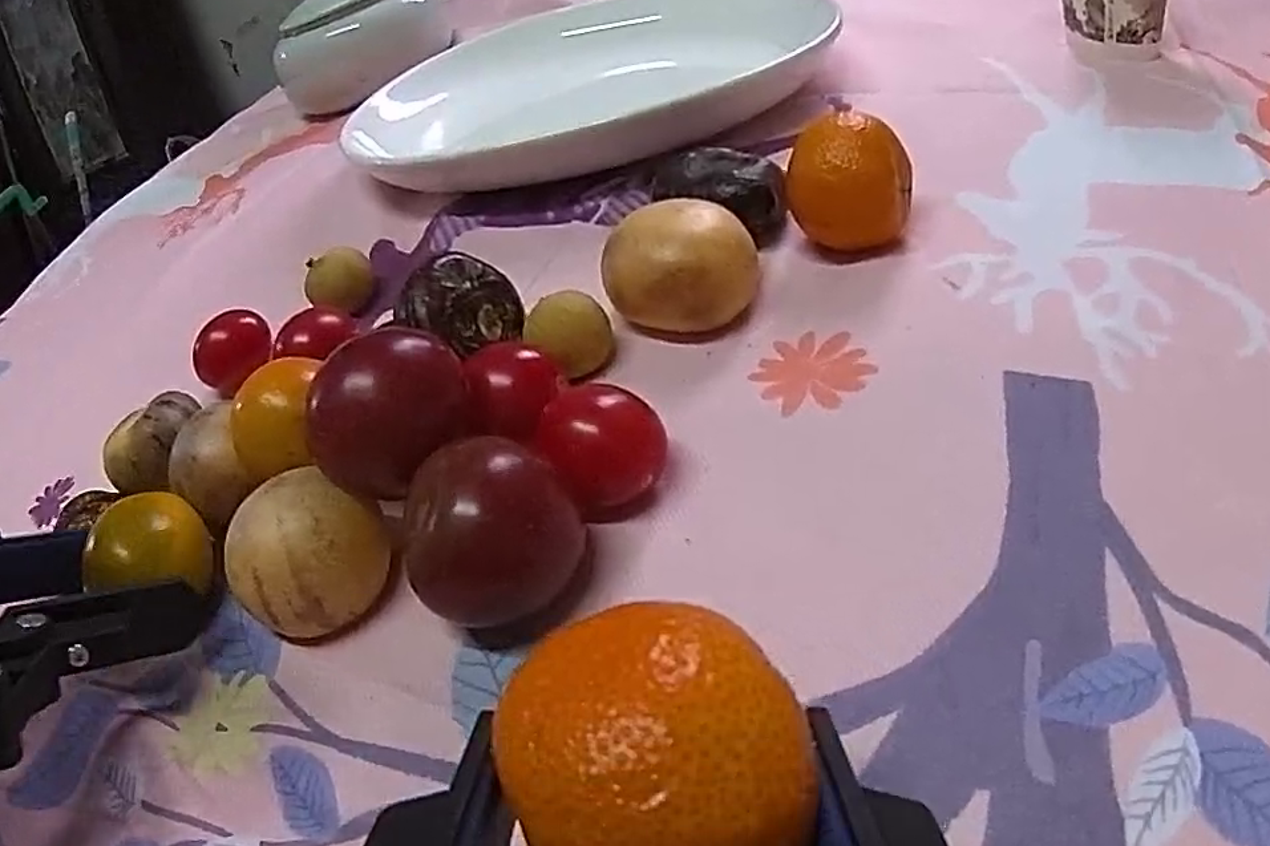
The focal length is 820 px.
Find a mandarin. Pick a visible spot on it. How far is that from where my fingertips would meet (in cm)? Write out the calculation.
Where the fingertips would meet: pixel (666, 751), depth ≈ 12.9 cm
Mandarin: pixel (658, 772), depth ≈ 8.5 cm
Forward = object depth − fingertip depth = 8.5 − 12.9 = -4.4 cm
Right of the fingertips ≈ -0.1 cm
Down from the fingertips ≈ -1.0 cm
Straight-line distance = √(forward² + right² + down²) = √((-4.4)² + (-0.1)² + (-1.0)²) = 4.5 cm
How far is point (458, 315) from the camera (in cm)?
21.4
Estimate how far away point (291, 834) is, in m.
0.150
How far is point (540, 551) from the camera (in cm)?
16.0
